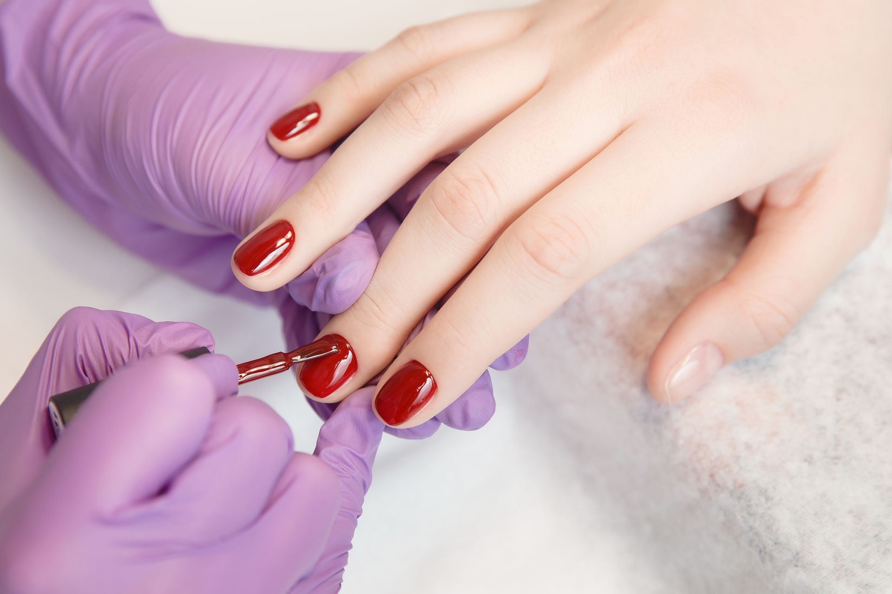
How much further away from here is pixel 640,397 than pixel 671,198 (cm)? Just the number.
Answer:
2.9
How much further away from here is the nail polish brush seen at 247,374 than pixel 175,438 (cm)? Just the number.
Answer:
4.0
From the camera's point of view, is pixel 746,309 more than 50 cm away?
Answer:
no
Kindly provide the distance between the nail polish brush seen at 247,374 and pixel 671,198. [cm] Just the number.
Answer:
12.0
